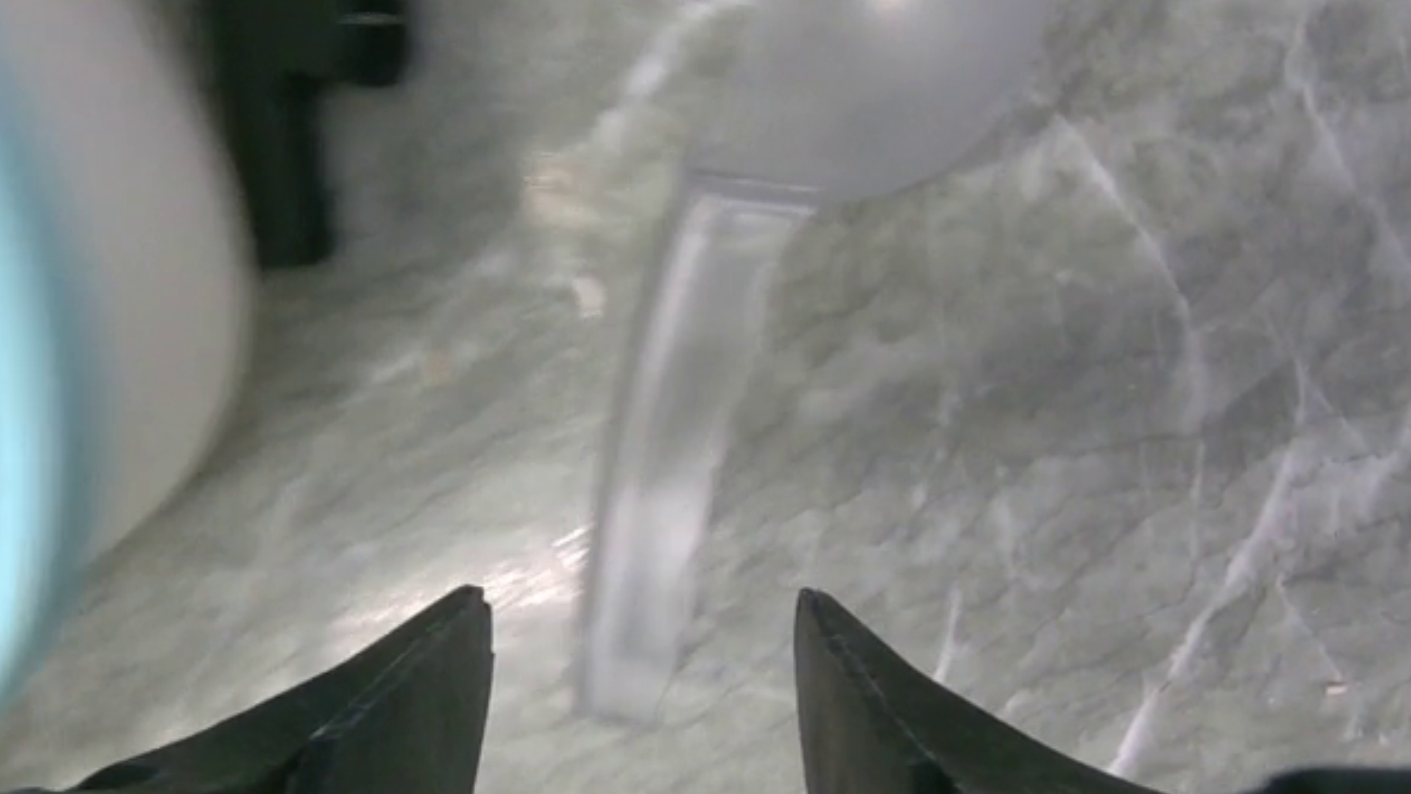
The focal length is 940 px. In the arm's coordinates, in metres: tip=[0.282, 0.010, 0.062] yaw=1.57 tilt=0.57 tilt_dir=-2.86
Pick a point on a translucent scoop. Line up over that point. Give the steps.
Translucent scoop: pixel (897, 36)
Spot straight below the gripper: (700, 496)
Gap right in the picture ≈ 0.036 m
Gap up in the picture ≈ 0.090 m
Picture right, in the arm's axes = (cos(yaw), sin(yaw)) = (cos(1.57), sin(1.57)) = (0.001, 1.000)
Picture up, in the arm's axes = (-sin(yaw), cos(yaw)) = (-1.000, 0.001)
Move = gap right × picture right + gap up × picture up = 0.036 × (0.001, 1.000) + 0.090 × (-1.000, 0.001) = (-0.090, 0.036) m
Target = tip + move = (0.282, 0.010) + (-0.090, 0.036) = (0.192, 0.046) m
Length of the move = √((-0.090)² + 0.036²) = 0.097 m
Lined up to begin with (within 0.02 m)? 0.097 ≥ 0.02, so no
